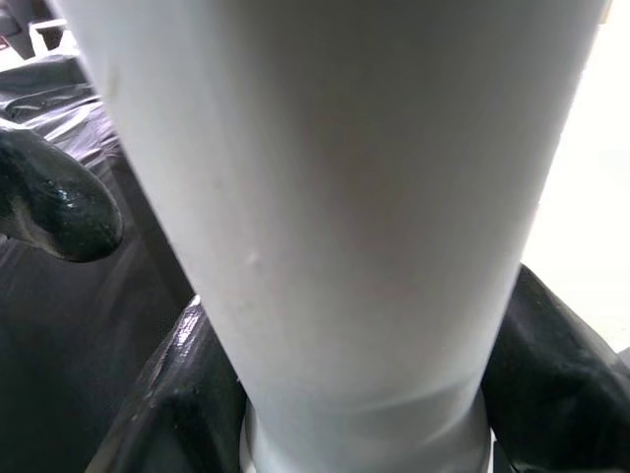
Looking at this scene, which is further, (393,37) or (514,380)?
(514,380)

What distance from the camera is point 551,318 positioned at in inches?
2.33

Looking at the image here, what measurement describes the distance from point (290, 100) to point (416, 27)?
1.3 cm

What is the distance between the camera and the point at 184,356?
61 mm

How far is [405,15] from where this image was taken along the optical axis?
36 millimetres

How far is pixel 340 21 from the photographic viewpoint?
36 millimetres

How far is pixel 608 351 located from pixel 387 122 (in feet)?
0.15

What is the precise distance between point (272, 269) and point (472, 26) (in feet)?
0.11

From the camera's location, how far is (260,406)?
61 mm

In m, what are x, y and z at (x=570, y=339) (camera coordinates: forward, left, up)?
(0.057, -0.037, -0.015)

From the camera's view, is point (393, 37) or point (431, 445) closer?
point (393, 37)

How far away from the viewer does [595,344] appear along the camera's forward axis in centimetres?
5.7

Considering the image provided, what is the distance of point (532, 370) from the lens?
0.185 ft

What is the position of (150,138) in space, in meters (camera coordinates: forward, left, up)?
(0.047, 0.020, 0.011)

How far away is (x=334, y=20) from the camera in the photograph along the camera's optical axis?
1.40 inches

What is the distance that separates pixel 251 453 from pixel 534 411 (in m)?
0.04

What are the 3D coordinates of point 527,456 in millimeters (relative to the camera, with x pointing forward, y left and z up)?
(57, -30, -32)

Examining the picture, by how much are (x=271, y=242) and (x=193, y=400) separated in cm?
2.7

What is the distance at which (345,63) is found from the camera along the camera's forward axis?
0.123 ft
